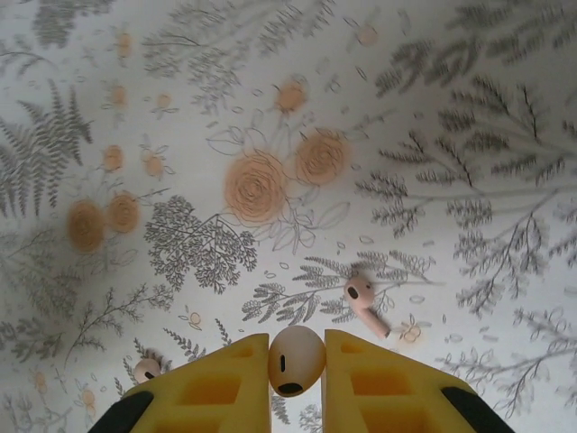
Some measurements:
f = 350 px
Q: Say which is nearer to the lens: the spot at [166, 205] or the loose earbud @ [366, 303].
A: the loose earbud @ [366, 303]
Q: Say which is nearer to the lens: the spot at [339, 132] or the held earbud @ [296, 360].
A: the held earbud @ [296, 360]
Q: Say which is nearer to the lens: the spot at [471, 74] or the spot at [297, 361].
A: the spot at [297, 361]
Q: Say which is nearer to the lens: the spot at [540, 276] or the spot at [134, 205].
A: the spot at [540, 276]
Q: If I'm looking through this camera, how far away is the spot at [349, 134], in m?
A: 0.179 metres
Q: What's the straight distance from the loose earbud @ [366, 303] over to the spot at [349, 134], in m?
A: 0.085 metres
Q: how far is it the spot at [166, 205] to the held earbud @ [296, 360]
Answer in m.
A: 0.175 metres
